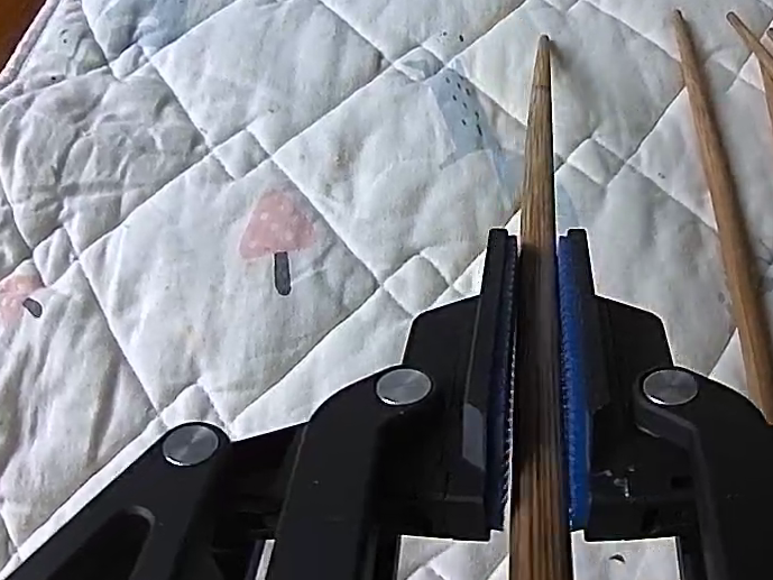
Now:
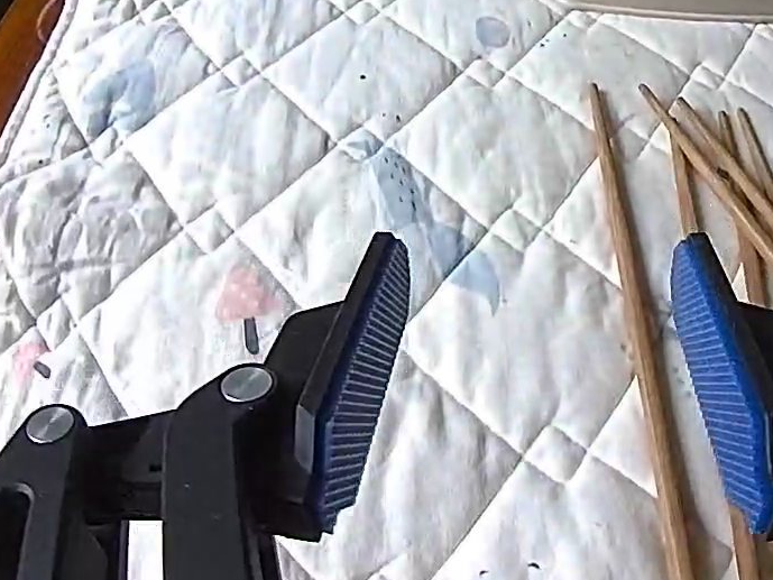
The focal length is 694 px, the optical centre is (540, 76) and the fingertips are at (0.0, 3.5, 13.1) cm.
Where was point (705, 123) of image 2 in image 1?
out of view
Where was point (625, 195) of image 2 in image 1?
[717, 128]
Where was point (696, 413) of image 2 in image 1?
out of view
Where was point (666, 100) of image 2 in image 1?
[757, 30]
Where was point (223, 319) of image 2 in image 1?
[249, 253]
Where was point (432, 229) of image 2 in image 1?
[500, 157]
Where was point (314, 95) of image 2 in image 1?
[366, 12]
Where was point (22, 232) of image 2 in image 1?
[24, 151]
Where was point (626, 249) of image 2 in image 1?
[721, 186]
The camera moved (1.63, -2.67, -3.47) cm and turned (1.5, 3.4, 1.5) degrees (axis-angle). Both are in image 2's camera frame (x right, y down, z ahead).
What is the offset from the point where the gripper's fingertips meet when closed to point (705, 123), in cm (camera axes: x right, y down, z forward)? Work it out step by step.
Match in image 1: out of view, so can't triangulate
Estimated depth ≈ 33.8 cm
Right of the camera ≈ 8.2 cm
Down from the camera ≈ 2.4 cm
Offset = (right, down, depth) − fingertips = (8.2, 2.4, 33.8) − (0.0, 3.5, 13.1) = (8.2, -1.1, 20.7) cm
Would the fingertips close on that exact spot? no
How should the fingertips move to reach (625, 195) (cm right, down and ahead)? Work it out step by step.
Match in image 1: (717, 128)
Lens distortion: small
Without the rotation = (717, 128) rotated by (-1.5, -3.4, -1.5) degrees = (676, 141)
Shift in y = 141 − 195 = -54 px
Pixels from centre = 141 − 76 = 65 px
Depth = (focal length × move down − pixels from centre × move ahead) / shift = (694 × (-2.67) − 65 × (-3.47)) / (-54) = (-1852.98 − (-225.55)) / (-54) = -1627.43 / (-54) = 30.1 cm
Right of the camera = (x − centre x) × depth / focal length = (625 − 540) × 30.1 / 694 = 3.7 cm
Down from the camera = (y − centre y) × depth / focal length = (195 − 76) × 30.1 / 694 = 5.2 cm
Offset = (right, down, depth) − fingertips = (3.7, 5.2, 30.1) − (0.0, 3.5, 13.1) = (3.7, 1.7, 17.0) cm
Would the fingertips close on that exact spot? no
